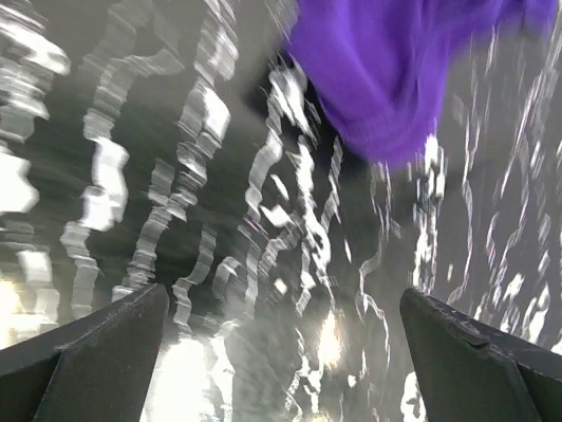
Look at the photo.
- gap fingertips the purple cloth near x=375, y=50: 20.3 cm.
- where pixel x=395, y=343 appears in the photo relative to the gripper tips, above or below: Below.
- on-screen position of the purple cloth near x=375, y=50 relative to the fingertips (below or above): Above.
